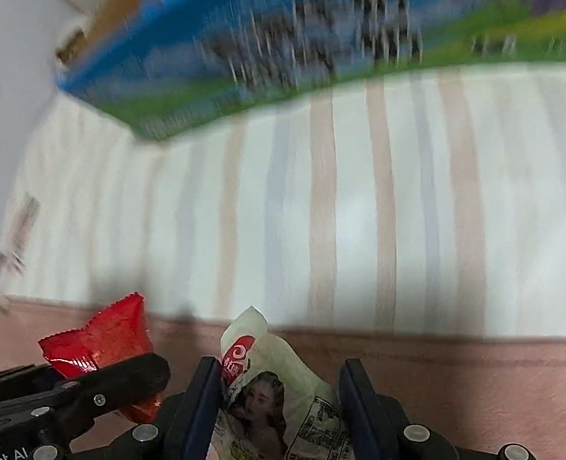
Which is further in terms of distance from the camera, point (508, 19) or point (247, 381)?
point (508, 19)

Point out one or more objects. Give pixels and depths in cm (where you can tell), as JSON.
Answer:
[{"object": "box", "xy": [338, 10]}, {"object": "pale packet", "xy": [282, 419], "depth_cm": 9.5}]

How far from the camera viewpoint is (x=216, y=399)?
0.096m

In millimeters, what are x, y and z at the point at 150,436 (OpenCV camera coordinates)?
(-31, 47, 67)

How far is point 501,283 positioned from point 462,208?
53 millimetres

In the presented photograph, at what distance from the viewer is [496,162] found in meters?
0.196

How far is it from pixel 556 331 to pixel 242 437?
0.183 metres

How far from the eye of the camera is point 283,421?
0.310ft

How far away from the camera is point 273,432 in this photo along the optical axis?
3.70 inches

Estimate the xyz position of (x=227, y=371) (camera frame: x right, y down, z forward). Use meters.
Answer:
(-0.018, 0.045, 0.105)

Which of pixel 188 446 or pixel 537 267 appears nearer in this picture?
pixel 188 446

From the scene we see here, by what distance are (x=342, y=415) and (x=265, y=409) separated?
0.080 feet

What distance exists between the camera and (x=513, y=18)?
141 millimetres

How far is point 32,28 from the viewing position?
1155mm

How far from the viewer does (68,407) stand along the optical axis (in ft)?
0.370

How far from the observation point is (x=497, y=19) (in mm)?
147

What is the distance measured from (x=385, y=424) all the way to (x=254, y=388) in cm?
4.3

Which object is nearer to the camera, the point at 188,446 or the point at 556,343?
the point at 188,446
